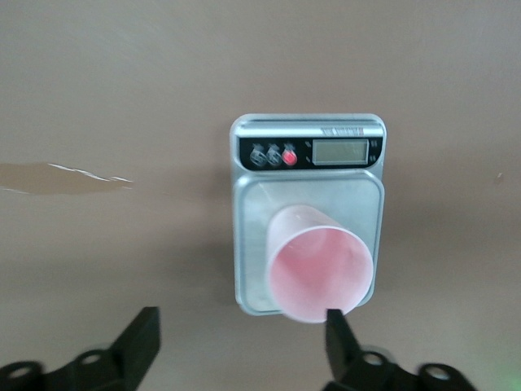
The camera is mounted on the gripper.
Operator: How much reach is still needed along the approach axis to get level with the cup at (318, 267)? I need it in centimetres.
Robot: Around 14.6 centimetres to go.
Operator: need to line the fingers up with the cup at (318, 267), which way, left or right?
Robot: Right for the cup at (318, 267).
